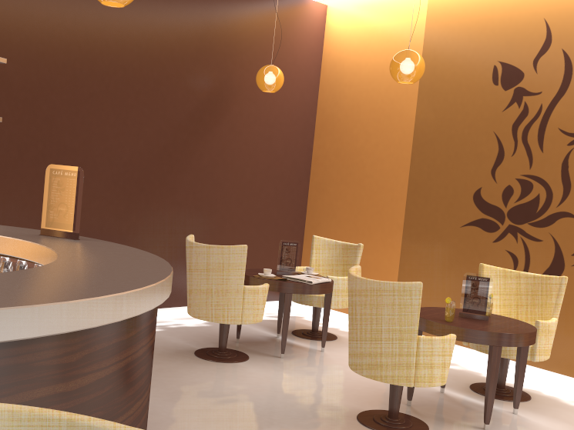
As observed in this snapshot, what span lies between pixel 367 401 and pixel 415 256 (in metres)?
2.62

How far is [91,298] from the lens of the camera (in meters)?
2.16

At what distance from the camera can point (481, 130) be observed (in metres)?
6.86

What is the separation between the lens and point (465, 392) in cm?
560

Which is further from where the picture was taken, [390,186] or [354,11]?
[354,11]

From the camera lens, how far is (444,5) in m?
7.25

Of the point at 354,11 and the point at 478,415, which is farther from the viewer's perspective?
the point at 354,11

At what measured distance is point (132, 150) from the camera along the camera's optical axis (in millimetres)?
6676

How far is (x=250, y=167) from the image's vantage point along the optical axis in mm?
7922

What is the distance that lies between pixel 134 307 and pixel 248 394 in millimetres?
2701

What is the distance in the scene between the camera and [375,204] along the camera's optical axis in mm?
7806

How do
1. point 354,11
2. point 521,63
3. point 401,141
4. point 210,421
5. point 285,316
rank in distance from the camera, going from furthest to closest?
point 354,11 → point 401,141 → point 521,63 → point 285,316 → point 210,421

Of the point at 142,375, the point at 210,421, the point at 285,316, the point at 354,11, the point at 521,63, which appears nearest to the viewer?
the point at 142,375

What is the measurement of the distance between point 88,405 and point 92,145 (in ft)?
14.3

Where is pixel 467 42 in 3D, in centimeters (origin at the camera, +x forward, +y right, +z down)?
(703, 182, -174)

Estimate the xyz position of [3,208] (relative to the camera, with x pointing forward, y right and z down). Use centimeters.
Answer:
(551, -234, -5)

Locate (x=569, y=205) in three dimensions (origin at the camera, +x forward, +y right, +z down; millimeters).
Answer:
(6189, 2492, -88)

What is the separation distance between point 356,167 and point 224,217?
1.66m

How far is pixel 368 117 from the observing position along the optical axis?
7944 mm

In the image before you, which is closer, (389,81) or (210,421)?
(210,421)

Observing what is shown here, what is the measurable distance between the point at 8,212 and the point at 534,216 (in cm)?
466

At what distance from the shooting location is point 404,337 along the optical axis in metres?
4.25

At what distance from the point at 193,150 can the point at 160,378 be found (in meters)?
2.96
